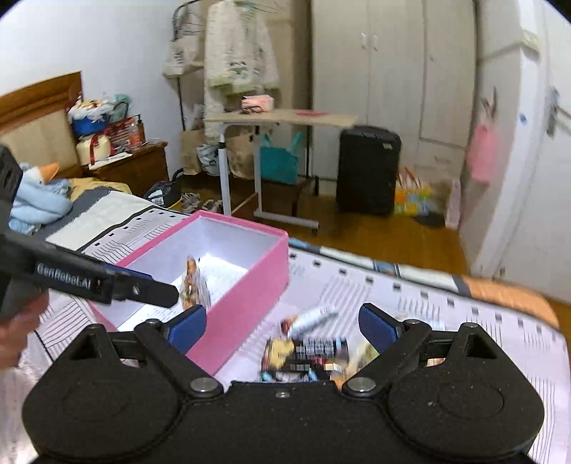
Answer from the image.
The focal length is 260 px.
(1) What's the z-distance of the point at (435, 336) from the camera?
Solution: Roughly 0.082 metres from the viewpoint.
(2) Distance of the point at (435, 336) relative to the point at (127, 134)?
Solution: Estimated: 1.561 metres.
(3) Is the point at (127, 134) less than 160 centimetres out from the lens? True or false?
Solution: true
